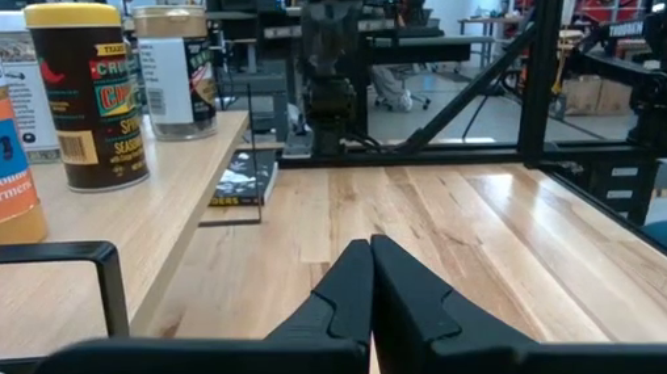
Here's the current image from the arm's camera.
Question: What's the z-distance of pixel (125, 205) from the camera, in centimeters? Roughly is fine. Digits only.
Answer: 24

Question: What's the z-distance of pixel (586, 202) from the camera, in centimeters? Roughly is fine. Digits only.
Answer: 58

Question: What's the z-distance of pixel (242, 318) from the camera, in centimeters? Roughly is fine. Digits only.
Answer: 35

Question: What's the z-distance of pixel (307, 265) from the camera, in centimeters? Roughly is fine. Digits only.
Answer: 42

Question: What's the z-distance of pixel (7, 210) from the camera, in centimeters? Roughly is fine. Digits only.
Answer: 19

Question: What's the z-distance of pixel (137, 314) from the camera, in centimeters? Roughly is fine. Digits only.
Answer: 15

